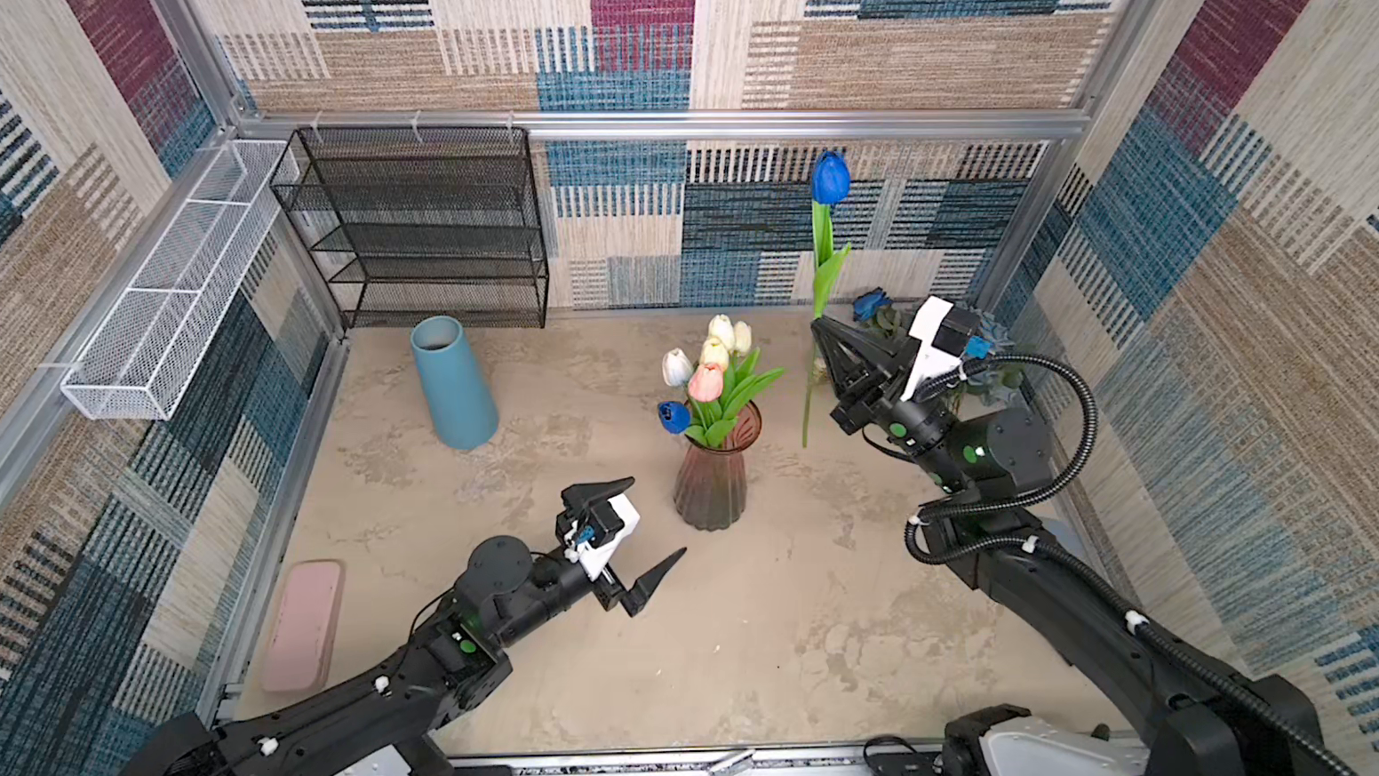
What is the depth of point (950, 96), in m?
0.978
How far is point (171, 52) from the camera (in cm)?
84.7
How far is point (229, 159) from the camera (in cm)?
91.3
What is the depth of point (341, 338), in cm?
124.0
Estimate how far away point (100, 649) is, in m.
0.711
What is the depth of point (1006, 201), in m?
1.124
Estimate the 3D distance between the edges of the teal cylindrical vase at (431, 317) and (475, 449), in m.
0.232
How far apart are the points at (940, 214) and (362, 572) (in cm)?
107.0
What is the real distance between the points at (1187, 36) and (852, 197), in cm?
44.5
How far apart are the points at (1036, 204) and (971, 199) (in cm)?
9.7
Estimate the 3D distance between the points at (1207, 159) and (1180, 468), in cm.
37.0
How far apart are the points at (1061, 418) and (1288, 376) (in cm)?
39.4
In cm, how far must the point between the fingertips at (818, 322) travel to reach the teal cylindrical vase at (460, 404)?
53.9
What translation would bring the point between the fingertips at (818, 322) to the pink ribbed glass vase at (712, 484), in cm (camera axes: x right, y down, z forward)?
-7.2, 20.9, 29.8
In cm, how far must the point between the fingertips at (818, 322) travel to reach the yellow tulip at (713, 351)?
12.6
